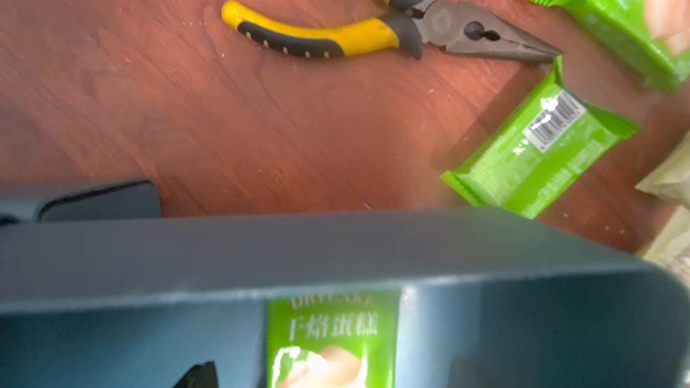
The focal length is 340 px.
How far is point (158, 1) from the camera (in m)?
0.175
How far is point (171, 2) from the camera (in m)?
0.174
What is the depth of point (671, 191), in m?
0.152
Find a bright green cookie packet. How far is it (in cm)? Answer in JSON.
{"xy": [330, 343], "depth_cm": 13.8}
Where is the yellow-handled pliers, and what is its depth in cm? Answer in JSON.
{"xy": [461, 28], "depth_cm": 15.8}
